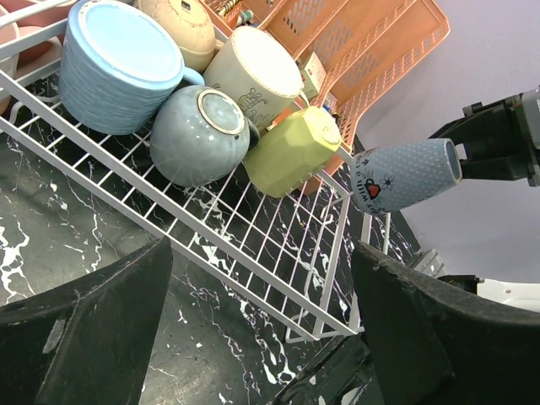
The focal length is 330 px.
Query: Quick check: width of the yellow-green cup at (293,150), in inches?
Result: About 3.0 inches.
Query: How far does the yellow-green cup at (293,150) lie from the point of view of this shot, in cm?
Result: About 38.1 centimetres.
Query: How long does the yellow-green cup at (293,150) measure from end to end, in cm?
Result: About 12.8 centimetres.
